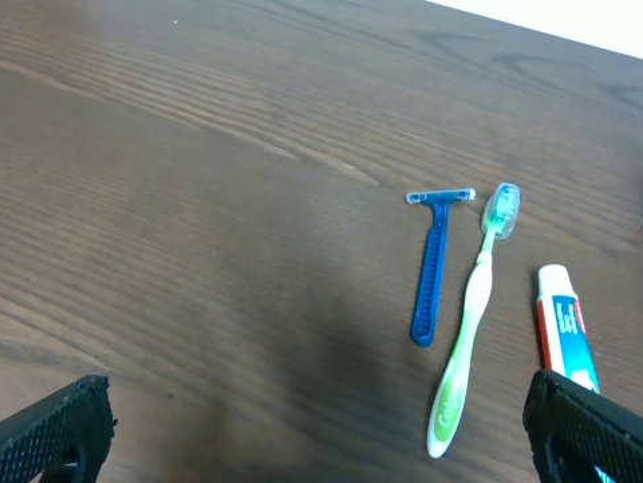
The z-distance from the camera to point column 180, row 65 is 14.4 inches.
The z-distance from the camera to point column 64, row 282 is 8.9 inches.
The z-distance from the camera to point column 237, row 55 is 15.3 inches.
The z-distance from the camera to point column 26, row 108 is 12.0 inches.
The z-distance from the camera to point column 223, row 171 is 11.6 inches.
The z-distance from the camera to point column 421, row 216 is 11.7 inches.
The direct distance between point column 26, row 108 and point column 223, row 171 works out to 6.1 inches.
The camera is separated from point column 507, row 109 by 15.7 inches.
